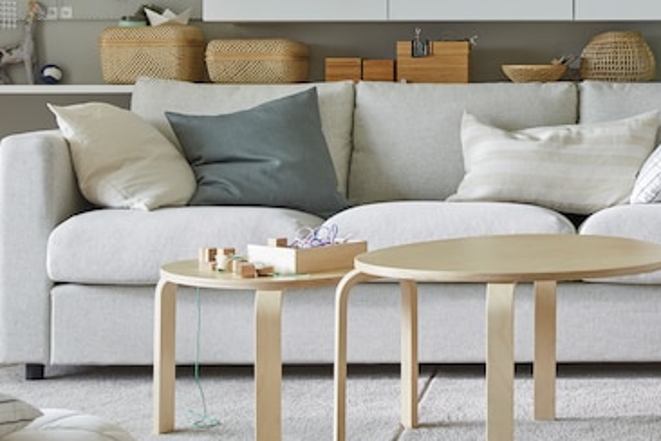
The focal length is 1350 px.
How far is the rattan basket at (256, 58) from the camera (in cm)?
485.5
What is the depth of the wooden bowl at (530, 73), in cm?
483.6
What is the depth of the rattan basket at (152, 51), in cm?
487.9
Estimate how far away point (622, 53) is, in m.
4.875
